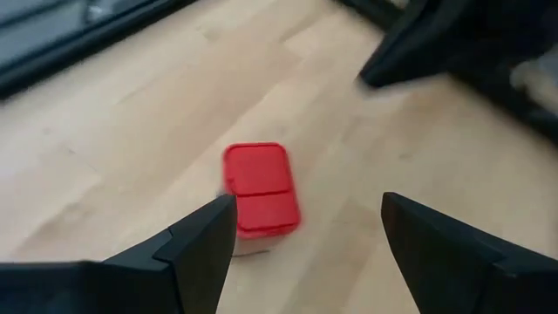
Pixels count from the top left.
From the camera's point of view, is the box near (258,187) or the point at (312,102) farther away?
The point at (312,102).
Out of the point at (252,17) and the point at (21,141), which one is the farther away?
The point at (252,17).
Find how much deeper the point at (449,147) is than the point at (112,88) in this image. I need it in cm.
Approximately 9.3 centimetres.
Depth to the point at (412,290), please. I need it in cm.
Approximately 8.7 centimetres.
Say the depth of the point at (58,155). I need it in cm.
Approximately 23.7 centimetres.
